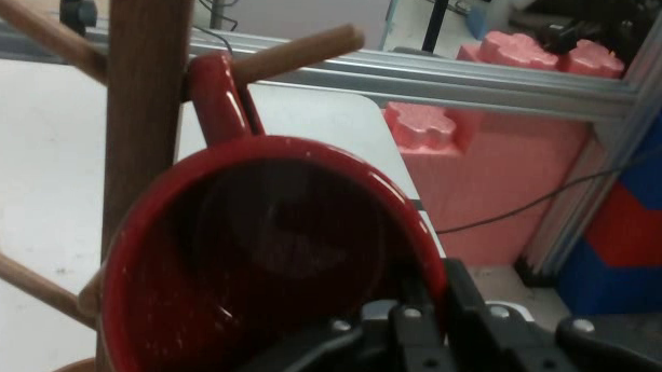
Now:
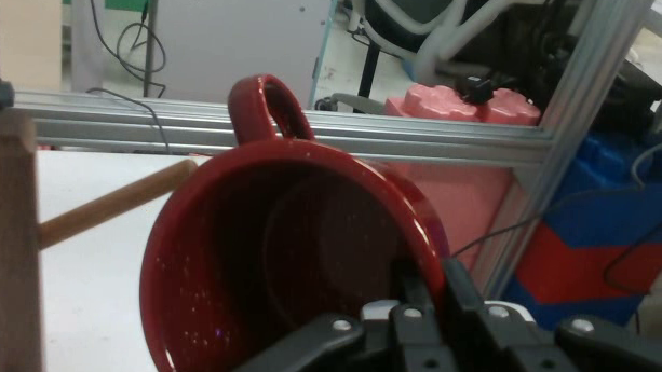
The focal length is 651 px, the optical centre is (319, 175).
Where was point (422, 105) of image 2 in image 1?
[501, 52]
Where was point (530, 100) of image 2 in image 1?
[613, 54]
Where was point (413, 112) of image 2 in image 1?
[490, 59]
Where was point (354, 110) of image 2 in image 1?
hidden
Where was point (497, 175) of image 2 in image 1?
[574, 129]
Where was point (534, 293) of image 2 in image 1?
[603, 257]
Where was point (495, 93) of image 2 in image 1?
[577, 43]
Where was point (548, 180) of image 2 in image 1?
[628, 137]
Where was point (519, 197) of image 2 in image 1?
[596, 154]
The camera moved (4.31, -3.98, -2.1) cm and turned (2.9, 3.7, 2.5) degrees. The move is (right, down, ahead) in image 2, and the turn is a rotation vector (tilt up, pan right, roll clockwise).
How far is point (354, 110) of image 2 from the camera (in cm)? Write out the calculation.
Match in image 1: hidden, so can't triangulate
Estimated depth ≈ 196.3 cm
